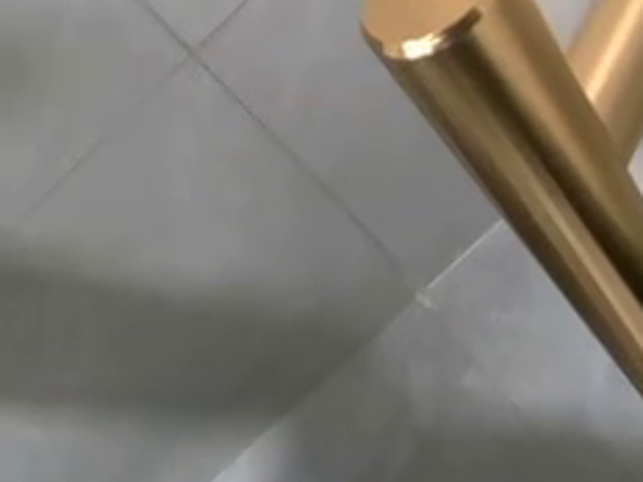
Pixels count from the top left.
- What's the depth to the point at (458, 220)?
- 85.3 cm.
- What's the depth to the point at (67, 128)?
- 64.4 cm.
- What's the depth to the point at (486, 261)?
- 90.2 cm.
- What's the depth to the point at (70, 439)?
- 85.5 cm.
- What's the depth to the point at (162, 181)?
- 70.4 cm.
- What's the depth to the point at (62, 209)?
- 68.4 cm.
